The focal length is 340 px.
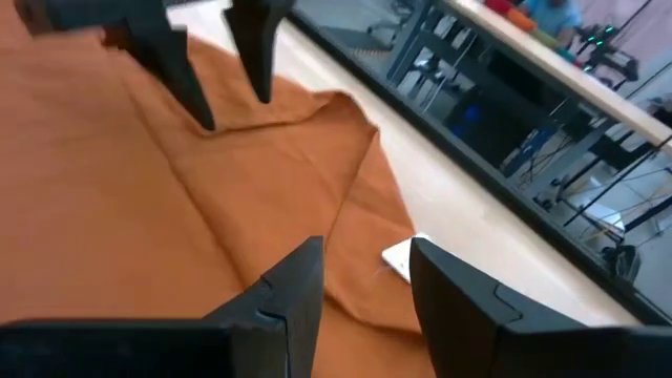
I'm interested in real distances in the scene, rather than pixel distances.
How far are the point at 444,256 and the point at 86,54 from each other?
327 mm

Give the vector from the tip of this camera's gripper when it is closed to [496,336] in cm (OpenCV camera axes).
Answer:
(1.7, 0.7, -5.0)

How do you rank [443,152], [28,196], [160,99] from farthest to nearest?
[443,152] → [160,99] → [28,196]

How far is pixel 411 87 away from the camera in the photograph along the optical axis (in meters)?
2.775

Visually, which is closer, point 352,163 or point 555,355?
point 555,355

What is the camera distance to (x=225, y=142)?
0.902 ft

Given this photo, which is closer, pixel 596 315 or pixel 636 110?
pixel 596 315

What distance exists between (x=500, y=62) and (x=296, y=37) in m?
1.855

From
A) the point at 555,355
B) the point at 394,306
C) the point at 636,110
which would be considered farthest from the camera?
the point at 636,110

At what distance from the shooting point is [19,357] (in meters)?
0.035

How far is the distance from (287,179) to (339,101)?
15.1 cm

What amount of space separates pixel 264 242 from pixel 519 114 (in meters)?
2.092

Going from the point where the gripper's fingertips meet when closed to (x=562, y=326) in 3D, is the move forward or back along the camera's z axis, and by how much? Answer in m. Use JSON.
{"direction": "back", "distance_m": 0.052}

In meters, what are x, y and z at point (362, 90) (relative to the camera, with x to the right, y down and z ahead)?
(0.033, -0.135, 0.464)

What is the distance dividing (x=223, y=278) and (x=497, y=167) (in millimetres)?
2221

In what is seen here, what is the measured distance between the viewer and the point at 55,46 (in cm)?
26.7

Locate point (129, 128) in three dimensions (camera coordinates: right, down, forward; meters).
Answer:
(-0.149, -0.044, 0.241)

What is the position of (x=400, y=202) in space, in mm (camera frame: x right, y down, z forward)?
(58, 11, 318)

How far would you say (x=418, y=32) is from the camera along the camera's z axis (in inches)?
89.03

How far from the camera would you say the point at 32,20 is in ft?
0.496

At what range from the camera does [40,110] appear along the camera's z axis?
221mm

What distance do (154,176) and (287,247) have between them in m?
0.098

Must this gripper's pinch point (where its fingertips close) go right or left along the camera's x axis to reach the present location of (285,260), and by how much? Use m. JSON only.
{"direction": "left", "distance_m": 0.024}

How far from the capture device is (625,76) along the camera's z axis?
201.4 cm

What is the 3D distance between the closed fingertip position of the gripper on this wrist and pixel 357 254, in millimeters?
146

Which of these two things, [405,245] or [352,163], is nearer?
[405,245]

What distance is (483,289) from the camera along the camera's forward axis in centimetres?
7.1
